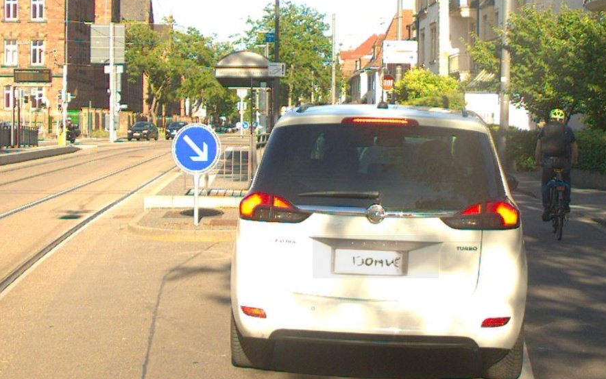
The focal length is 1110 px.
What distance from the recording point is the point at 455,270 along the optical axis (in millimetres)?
6262

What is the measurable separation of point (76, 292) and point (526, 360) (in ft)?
16.0

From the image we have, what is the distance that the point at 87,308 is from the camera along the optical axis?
30.2 ft

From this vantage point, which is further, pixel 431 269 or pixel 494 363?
pixel 494 363

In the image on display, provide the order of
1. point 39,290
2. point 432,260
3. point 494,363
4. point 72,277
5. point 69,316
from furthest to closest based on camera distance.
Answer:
point 72,277, point 39,290, point 69,316, point 494,363, point 432,260

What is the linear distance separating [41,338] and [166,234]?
6.62 meters

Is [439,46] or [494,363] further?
[439,46]

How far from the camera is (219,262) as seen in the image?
1214cm

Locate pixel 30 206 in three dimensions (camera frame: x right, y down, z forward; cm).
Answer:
(-493, 29, 2020)

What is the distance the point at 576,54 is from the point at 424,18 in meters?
42.4

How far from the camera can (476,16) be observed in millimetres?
63348

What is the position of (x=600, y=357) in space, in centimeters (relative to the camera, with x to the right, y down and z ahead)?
(204, 109, 761)

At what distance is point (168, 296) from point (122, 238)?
464cm

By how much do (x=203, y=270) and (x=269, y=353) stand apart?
17.1ft

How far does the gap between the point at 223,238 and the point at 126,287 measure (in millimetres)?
4332

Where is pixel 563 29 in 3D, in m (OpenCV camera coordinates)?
(8.32, -4.84, 34.87)

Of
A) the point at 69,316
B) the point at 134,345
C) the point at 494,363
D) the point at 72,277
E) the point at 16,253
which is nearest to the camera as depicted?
the point at 494,363

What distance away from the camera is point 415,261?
649 cm

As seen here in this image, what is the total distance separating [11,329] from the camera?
329 inches

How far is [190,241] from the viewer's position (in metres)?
14.4

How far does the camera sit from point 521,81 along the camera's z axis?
34.5 metres

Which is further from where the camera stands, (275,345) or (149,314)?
(149,314)

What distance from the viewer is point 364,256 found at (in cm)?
630
